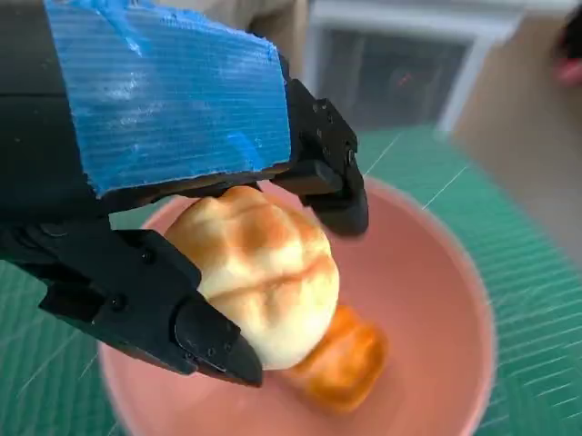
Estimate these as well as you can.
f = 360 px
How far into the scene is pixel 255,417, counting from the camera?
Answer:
Pixel 255,417 sits about 202 mm away.
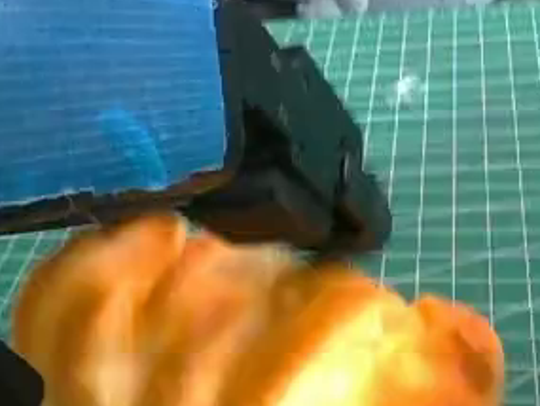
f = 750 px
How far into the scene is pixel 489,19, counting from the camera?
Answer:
Pixel 489,19 sits about 312 mm away.
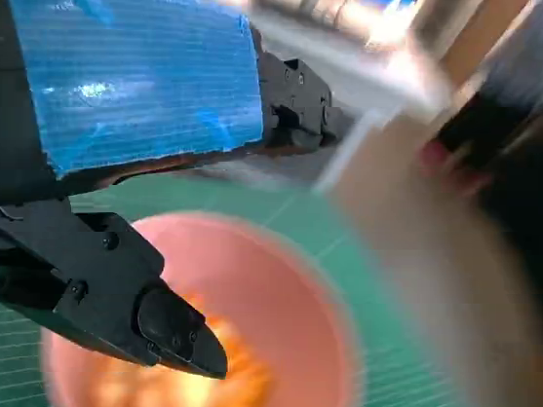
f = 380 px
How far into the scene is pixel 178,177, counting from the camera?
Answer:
Pixel 178,177 sits about 401 mm away.
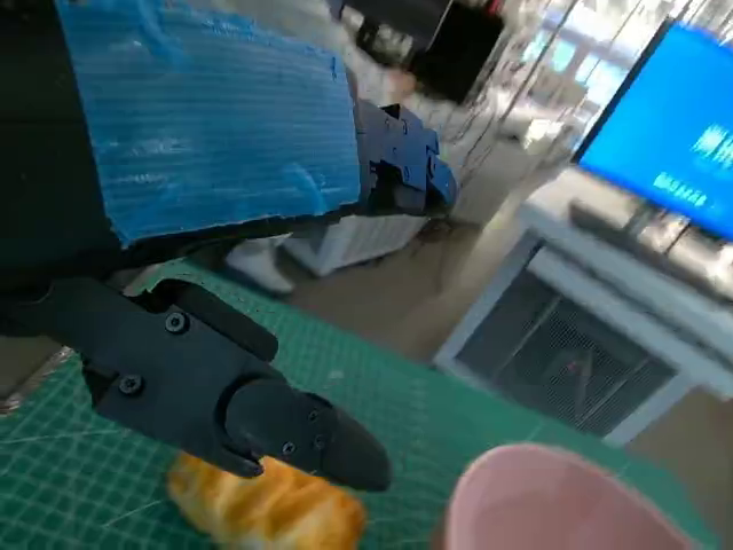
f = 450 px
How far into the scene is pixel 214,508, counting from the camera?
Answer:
Pixel 214,508 sits about 228 mm away.
